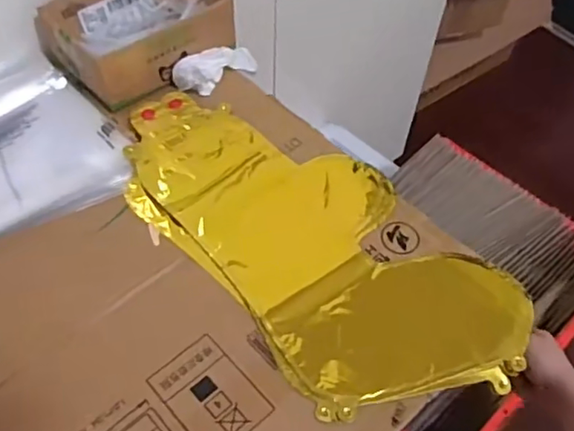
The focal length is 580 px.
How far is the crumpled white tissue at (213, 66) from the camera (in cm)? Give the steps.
Opposite edges: (175, 86), (248, 49)
Actual size ≈ 9.4 cm
Size in pixels = √((248 - 175)² + (86 - 49)²) = 82 px
Depth = focal length · actual size / size in pixels = 580 · 9.4 / 82 = 66.5 cm
